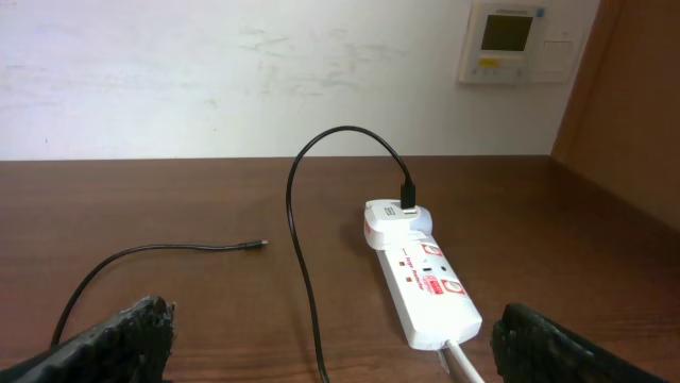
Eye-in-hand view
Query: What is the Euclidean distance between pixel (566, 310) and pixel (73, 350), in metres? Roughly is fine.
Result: I get 0.40 metres.
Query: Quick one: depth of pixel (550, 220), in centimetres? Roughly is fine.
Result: Maybe 48 centimetres.
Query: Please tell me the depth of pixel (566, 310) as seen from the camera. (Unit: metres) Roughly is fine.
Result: The depth is 0.33 metres.
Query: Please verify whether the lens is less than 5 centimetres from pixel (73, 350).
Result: no
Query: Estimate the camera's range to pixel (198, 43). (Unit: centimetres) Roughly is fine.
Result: Estimated at 52 centimetres.
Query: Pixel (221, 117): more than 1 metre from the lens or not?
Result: no
